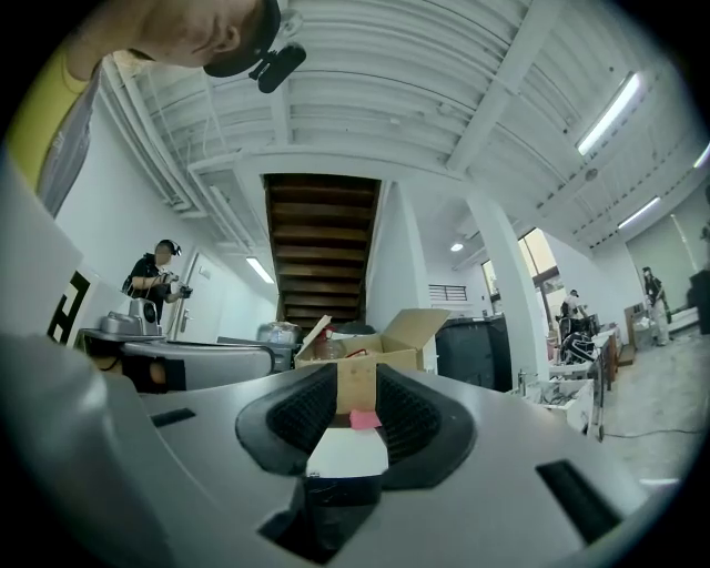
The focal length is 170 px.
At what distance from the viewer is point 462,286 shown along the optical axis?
7058 mm

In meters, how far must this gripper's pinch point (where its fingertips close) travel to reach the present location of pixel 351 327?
1.577

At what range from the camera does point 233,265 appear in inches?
115.94

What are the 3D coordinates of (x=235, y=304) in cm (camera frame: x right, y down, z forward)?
(-252.0, 45.3, 306.3)

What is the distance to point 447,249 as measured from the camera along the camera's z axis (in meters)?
6.620

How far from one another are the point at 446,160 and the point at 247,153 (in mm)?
1973

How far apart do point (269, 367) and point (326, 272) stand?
2182 mm

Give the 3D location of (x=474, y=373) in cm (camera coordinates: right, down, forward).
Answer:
(88.3, 67.7, 101.4)

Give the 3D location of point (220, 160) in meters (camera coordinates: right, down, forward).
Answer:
(-1.242, -1.122, 1.073)

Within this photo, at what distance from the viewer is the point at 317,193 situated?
1.673 metres

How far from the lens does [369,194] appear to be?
5.597 ft

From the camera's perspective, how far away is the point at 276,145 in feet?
3.741

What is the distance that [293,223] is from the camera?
6.292ft

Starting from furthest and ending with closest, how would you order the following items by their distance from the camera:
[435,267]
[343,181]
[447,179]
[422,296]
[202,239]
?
[435,267]
[202,239]
[343,181]
[447,179]
[422,296]

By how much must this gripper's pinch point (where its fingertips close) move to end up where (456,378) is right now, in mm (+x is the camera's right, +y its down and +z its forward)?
(718, 628, 885)

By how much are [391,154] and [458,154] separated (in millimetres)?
703

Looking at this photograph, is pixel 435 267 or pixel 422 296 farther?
pixel 435 267

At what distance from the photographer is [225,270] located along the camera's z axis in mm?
2696

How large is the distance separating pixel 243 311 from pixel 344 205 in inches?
126.96

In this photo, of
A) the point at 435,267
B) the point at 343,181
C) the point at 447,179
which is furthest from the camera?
the point at 435,267

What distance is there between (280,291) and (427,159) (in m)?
2.512

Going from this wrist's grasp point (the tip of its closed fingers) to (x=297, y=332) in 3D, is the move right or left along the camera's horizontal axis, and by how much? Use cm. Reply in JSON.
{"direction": "left", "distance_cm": 65.5}

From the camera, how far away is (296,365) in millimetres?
680

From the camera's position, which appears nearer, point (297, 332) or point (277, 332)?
point (277, 332)

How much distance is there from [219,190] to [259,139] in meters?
0.703

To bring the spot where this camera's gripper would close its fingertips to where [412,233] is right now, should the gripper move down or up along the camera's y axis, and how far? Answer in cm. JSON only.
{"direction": "up", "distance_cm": 44.5}

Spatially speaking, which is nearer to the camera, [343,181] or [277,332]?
[277,332]
